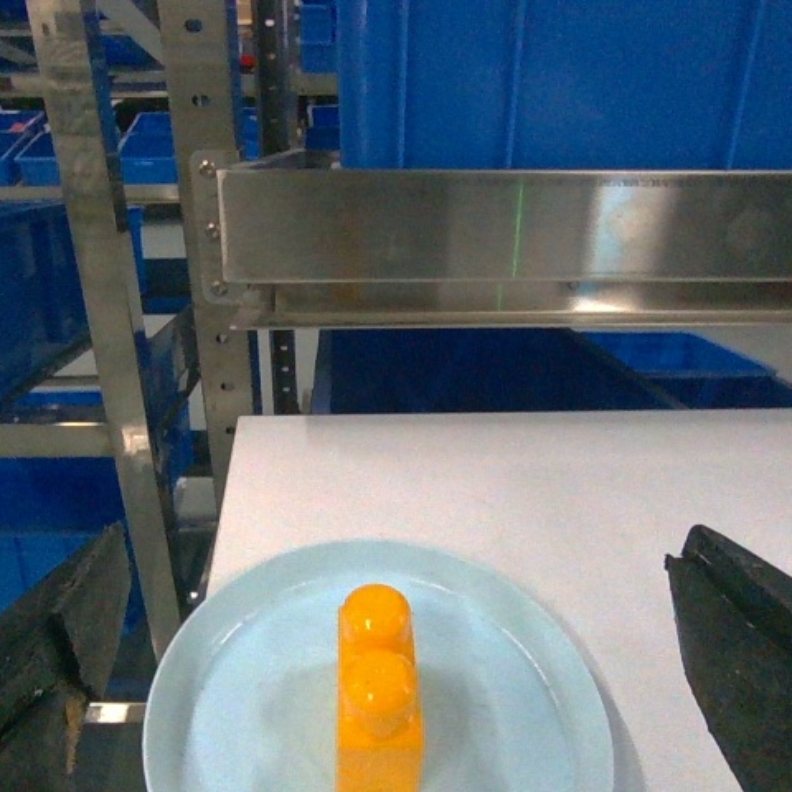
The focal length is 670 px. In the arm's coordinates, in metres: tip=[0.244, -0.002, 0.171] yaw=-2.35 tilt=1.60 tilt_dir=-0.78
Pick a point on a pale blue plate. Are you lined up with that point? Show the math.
Pale blue plate: pixel (245, 695)
Going straight down, the gripper lands: below the picture
Error right in the picture ~ -0.047 m
Error up in the picture ~ 0.116 m
Picture right, in the arm's axes = (cos(yaw), sin(yaw)) = (cos(-2.35), sin(-2.35)) = (-0.703, -0.711)
Picture up, in the arm's axes = (-sin(yaw), cos(yaw)) = (0.711, -0.703)
Move = error right * picture right + error up * picture up = -0.047 * (-0.703, -0.711) + 0.116 * (0.711, -0.703) = (0.116, -0.048) m
Target = tip + move = (0.244, -0.002) + (0.116, -0.048) = (0.360, -0.050) m
Length of the move = sqrt(0.116**2 + (-0.048)**2) = 0.126 m
Lined up (within 0.02 m)? 0.126 >= 0.02, so no
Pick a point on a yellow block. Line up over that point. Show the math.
Yellow block: pixel (378, 695)
Going straight down, the gripper lands: below the picture
Error right in the picture ~ 0.006 m
Error up in the picture ~ 0.075 m
Picture right, in the arm's axes = (cos(yaw), sin(yaw)) = (cos(-2.35), sin(-2.35)) = (-0.703, -0.711)
Picture up, in the arm's axes = (-sin(yaw), cos(yaw)) = (0.711, -0.703)
Move = error right * picture right + error up * picture up = 0.006 * (-0.703, -0.711) + 0.075 * (0.711, -0.703) = (0.049, -0.057) m
Target = tip + move = (0.244, -0.002) + (0.049, -0.057) = (0.293, -0.059) m
Length of the move = sqrt(0.049**2 + (-0.057)**2) = 0.075 m
Lined up to begin with (within 0.02 m)? 0.075 >= 0.02, so no
